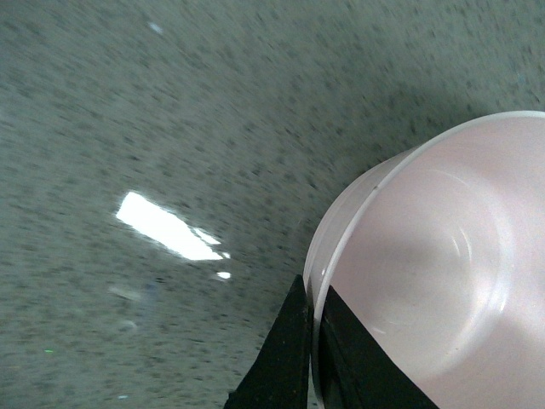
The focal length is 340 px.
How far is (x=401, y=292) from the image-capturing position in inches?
5.79

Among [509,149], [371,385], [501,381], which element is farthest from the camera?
[501,381]

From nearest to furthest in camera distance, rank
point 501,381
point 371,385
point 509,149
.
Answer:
point 371,385
point 509,149
point 501,381

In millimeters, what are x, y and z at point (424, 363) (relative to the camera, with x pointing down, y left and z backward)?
(67, -66, -146)

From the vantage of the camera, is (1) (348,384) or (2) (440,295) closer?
(1) (348,384)

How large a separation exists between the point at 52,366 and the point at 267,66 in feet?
0.527

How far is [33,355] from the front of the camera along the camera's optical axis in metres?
0.145

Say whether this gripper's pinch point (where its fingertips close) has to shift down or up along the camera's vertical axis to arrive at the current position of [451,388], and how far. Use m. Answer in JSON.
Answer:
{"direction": "down", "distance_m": 0.052}

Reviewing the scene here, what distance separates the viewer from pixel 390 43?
5.86 inches

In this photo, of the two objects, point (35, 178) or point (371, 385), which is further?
point (35, 178)

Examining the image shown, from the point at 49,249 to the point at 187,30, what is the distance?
0.363 ft

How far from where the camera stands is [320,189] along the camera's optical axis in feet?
0.489

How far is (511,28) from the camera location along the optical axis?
0.493 feet

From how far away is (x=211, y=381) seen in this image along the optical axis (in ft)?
0.495

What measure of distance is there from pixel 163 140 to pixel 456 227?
132mm

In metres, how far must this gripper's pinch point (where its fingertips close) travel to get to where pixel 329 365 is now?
0.028

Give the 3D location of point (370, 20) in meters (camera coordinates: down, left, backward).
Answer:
(-0.083, -0.043, -0.148)

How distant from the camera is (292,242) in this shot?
5.89 inches

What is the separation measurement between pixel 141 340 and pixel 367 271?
103 millimetres

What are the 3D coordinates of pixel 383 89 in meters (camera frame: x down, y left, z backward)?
(-0.053, -0.049, -0.149)

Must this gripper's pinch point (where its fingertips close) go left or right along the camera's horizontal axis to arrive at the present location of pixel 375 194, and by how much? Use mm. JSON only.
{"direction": "right", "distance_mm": 17}

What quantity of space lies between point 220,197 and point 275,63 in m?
0.063

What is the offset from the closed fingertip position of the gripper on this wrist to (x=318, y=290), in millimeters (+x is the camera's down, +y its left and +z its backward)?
(-2, -4, 16)

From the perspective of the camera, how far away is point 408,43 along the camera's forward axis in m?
0.149

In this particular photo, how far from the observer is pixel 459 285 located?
0.491 ft

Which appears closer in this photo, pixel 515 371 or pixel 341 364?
pixel 341 364

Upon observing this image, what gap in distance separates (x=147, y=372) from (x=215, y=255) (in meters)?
0.060
